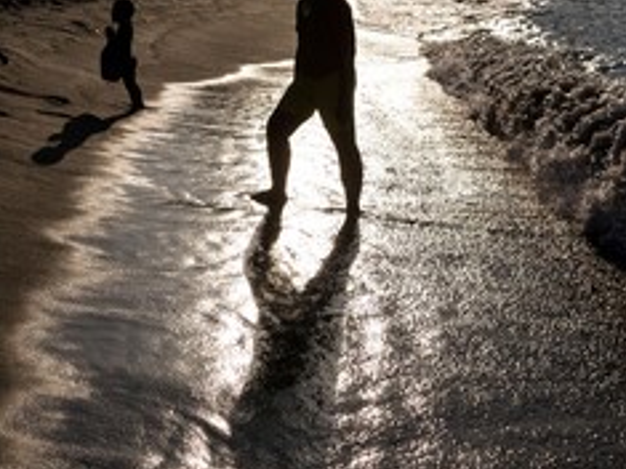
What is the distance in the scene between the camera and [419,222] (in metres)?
6.74

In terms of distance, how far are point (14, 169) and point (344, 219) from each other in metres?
2.26

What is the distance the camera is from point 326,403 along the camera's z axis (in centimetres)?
417

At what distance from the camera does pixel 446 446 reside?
3.81 metres

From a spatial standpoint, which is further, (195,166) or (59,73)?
(59,73)

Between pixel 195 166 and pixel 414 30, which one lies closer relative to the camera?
pixel 195 166

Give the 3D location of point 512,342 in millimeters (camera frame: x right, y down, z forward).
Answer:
(794, 427, 4781)

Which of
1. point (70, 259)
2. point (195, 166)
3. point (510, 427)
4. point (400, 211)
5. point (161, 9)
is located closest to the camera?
point (510, 427)

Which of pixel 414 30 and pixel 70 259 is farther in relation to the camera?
pixel 414 30

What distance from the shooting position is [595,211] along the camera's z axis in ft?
22.6

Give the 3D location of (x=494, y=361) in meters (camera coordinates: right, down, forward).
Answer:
(0.69, 0.48, 4.57)

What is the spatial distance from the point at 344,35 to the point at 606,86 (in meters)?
4.13

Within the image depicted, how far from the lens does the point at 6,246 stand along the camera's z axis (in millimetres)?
5860

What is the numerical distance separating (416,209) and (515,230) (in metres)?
0.71

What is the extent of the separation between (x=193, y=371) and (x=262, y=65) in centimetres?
1002

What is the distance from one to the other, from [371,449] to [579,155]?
15.7ft

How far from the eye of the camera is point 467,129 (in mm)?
10078

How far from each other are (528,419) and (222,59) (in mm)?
10877

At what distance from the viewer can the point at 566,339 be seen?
4.85 m

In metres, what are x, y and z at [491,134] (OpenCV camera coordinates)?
(1.48, -0.83, 9.85)

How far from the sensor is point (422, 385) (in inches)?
171

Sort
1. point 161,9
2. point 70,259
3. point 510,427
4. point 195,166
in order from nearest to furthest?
point 510,427, point 70,259, point 195,166, point 161,9

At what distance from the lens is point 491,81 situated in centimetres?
1196
